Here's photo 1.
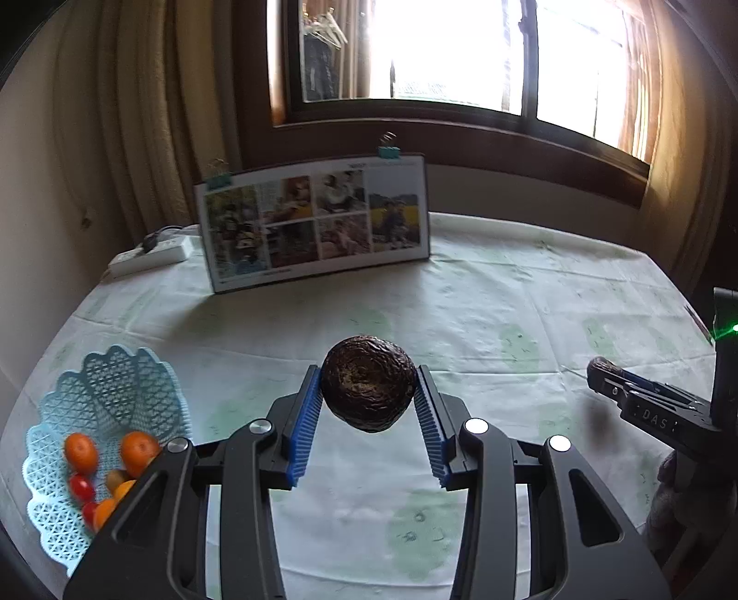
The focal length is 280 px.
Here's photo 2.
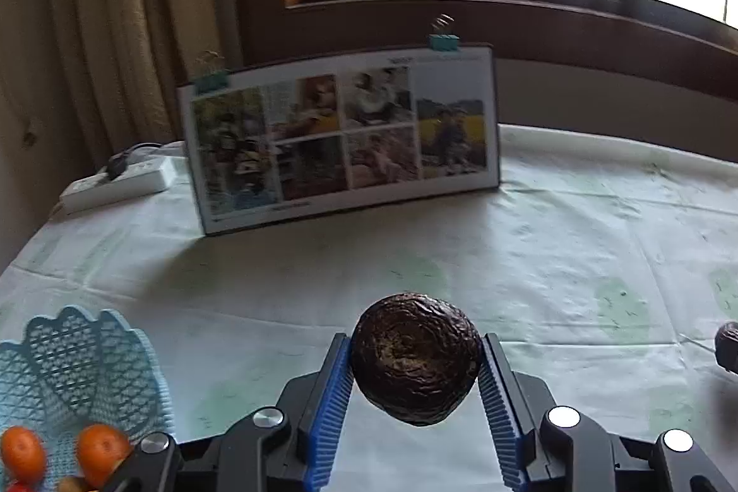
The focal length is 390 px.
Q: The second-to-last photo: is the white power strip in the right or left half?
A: left
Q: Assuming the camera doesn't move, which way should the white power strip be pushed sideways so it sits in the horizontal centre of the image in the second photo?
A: right
